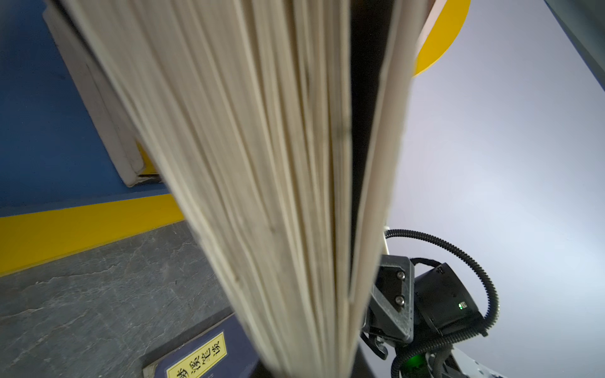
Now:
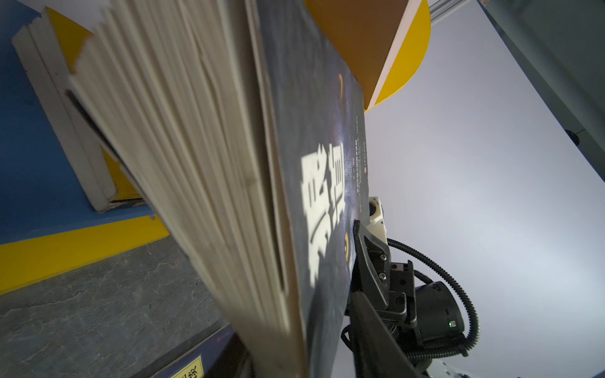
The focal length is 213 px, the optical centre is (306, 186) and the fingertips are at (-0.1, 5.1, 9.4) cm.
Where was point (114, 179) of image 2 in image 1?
[142, 152]
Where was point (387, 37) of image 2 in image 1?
out of view
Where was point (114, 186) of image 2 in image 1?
[142, 160]
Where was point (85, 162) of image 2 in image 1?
[114, 135]
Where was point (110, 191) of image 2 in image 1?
[138, 165]
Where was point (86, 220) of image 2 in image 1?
[117, 193]
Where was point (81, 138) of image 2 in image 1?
[110, 111]
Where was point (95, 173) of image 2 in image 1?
[123, 146]
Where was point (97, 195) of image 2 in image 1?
[126, 168]
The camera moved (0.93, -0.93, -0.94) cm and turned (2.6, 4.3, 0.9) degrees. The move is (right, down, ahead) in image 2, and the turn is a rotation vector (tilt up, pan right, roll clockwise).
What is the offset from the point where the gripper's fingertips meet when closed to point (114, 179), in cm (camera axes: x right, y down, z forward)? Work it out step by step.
Same point in image 1: (142, 152)
Lens distortion: small, but non-square pixels can throw off triangulation
Depth: about 15.8 cm
Right of the camera = (x - centre x) * depth / focal length = (114 - 306) * 15.8 / 213 = -14.2 cm
Down from the camera = (y - centre y) * depth / focal length = (179 - 186) * 15.8 / 213 = -0.5 cm
Offset = (right, down, depth) - fingertips = (-14.2, -0.5, 15.8) - (-0.1, 5.1, 9.4) = (-14.1, -5.6, 6.4) cm
Between the fingers? no
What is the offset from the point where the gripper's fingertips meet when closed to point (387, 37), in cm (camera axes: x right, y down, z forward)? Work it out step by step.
Same point in image 1: out of view, so can't triangulate
Depth: about 16.4 cm
Right of the camera: about 6.2 cm
Down from the camera: about -10.7 cm
Offset = (right, down, depth) - fingertips = (6.2, -10.7, 16.4) - (-0.1, 5.1, 9.4) = (6.3, -15.8, 7.0) cm
Between the fingers? no
